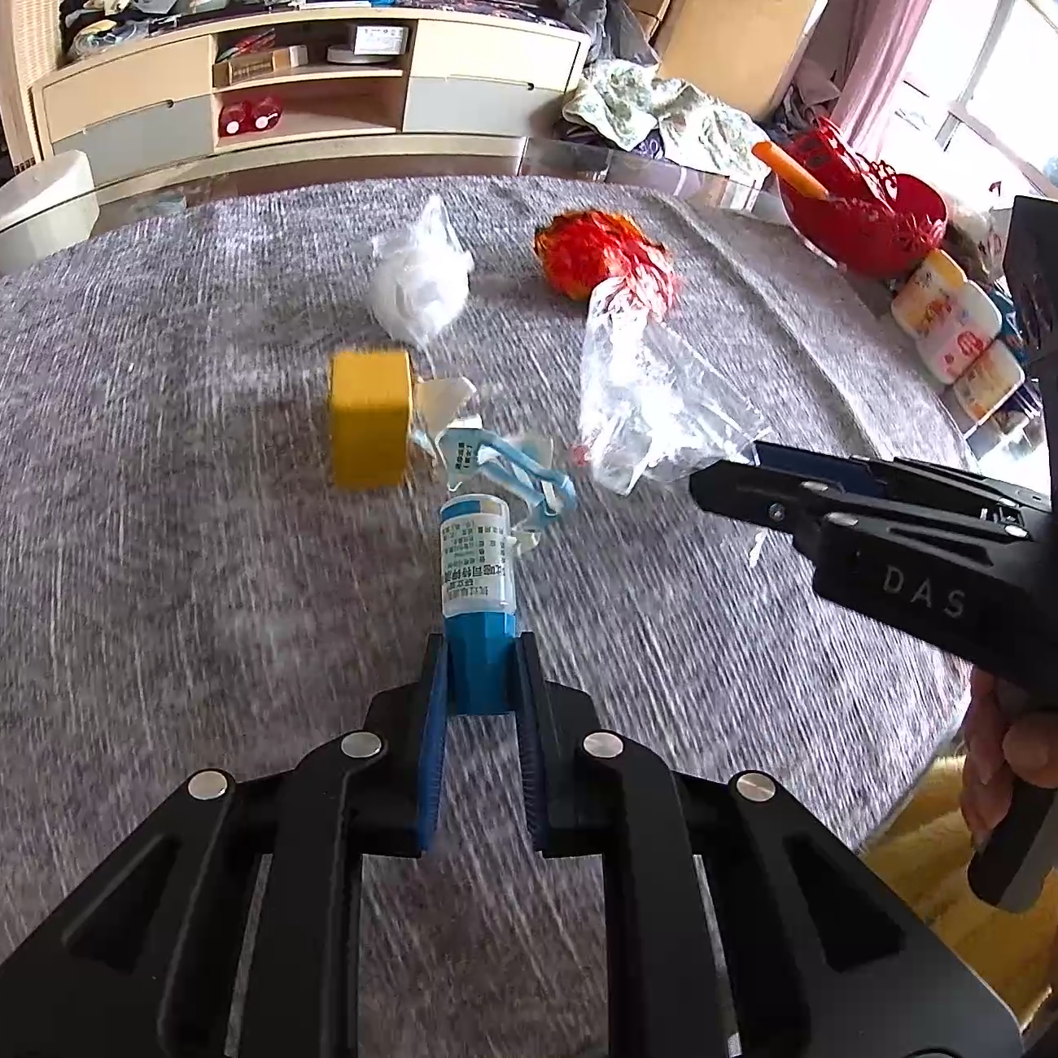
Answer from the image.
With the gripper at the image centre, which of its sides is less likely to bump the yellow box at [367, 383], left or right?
Right

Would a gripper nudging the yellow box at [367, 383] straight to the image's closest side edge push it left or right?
Left

